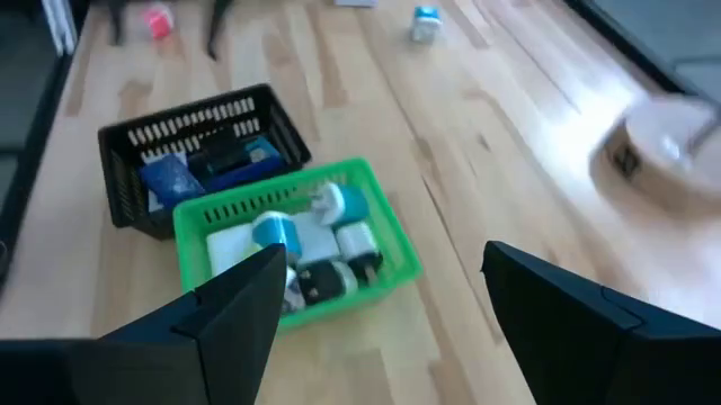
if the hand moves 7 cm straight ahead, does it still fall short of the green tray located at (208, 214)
Yes

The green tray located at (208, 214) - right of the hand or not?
No

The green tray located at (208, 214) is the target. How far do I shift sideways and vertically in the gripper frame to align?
Left: 12.6 cm, down: 5.4 cm

